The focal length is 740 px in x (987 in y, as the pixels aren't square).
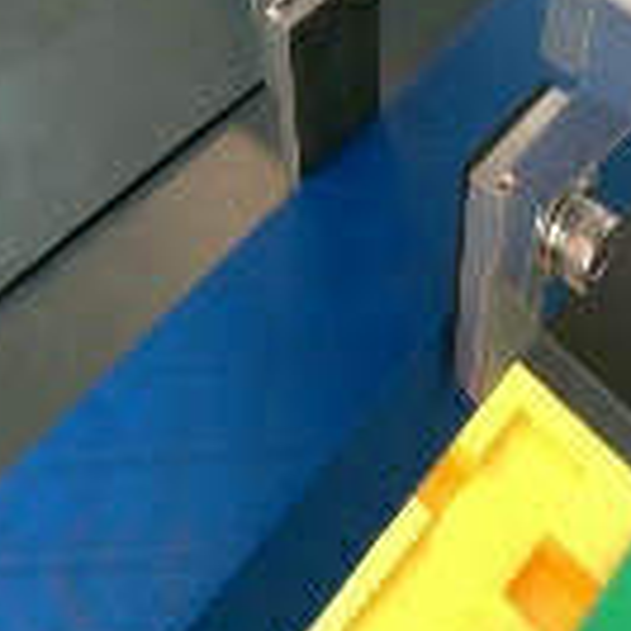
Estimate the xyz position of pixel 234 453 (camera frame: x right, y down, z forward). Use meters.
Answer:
(-0.012, 0.016, 0.115)

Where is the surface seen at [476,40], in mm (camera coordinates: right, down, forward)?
(34, -44, 161)

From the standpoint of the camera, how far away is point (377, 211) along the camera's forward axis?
0.451 feet

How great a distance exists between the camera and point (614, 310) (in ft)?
1.338

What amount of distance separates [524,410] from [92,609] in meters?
0.290

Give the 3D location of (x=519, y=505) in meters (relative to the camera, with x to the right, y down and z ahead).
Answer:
(0.097, 0.068, 0.342)

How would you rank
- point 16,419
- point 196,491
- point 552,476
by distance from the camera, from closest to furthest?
1. point 196,491
2. point 552,476
3. point 16,419

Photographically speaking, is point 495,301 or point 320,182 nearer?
point 495,301

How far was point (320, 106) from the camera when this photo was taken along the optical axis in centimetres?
14.0

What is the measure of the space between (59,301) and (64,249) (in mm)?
33

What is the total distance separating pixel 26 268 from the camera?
1.601ft

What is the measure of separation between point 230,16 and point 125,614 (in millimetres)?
496

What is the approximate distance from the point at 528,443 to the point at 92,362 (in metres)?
0.260

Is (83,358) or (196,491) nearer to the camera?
(196,491)

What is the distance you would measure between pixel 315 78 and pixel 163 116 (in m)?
0.416

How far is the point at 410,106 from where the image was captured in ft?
0.495

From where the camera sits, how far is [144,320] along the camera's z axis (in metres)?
0.469

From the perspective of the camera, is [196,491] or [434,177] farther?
[434,177]

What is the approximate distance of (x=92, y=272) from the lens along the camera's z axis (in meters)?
0.491

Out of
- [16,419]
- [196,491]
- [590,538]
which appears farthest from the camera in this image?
[16,419]

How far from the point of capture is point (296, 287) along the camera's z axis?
130 millimetres

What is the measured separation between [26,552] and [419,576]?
24.6 centimetres

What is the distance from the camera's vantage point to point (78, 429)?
0.390ft
